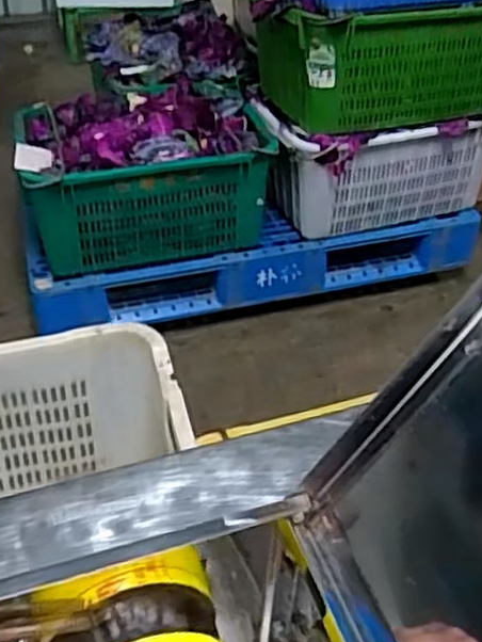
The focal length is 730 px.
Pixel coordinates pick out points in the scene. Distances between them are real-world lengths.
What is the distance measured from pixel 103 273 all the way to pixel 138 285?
11.9cm

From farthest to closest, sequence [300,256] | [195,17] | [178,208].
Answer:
[195,17], [300,256], [178,208]

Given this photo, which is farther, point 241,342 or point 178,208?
point 241,342

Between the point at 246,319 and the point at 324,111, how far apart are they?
591mm

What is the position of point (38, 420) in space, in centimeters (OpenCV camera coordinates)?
(-28.5, 13.6, 104.4)

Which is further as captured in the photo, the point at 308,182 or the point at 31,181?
the point at 308,182

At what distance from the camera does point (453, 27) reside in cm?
158.0

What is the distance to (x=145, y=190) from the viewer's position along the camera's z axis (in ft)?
5.204

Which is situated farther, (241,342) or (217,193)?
(241,342)

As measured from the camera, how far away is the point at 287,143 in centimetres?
166.6

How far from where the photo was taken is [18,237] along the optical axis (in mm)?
2096

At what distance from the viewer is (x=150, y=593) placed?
391mm

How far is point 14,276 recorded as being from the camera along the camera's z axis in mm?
1990

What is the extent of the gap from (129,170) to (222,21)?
88.6 centimetres

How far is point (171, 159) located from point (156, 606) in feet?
4.303

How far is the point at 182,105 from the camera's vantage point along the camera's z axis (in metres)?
1.775

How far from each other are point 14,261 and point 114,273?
48.8 cm

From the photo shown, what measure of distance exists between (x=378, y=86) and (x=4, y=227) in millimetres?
1201

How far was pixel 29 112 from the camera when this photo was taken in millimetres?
1717

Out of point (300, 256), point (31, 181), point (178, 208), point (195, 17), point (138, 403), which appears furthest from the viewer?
point (195, 17)

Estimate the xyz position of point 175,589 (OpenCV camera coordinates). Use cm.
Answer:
(-3.4, 13.4, 39.2)

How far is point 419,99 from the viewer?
65.36 inches

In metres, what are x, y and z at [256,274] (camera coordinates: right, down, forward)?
(0.038, -0.119, 1.801)
